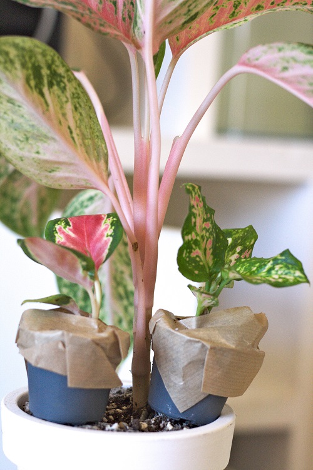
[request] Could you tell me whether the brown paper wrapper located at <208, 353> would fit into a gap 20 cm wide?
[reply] yes
